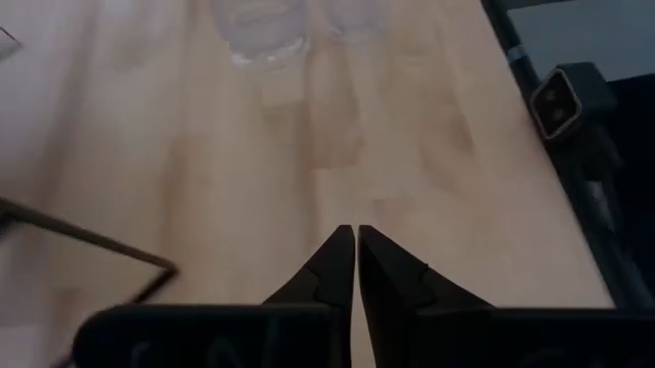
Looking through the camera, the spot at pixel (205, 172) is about 11.8 inches away.
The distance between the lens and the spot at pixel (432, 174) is 10.9 inches.
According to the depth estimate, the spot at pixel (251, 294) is 9.9 inches from the camera.
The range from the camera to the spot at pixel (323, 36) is 14.0 inches.
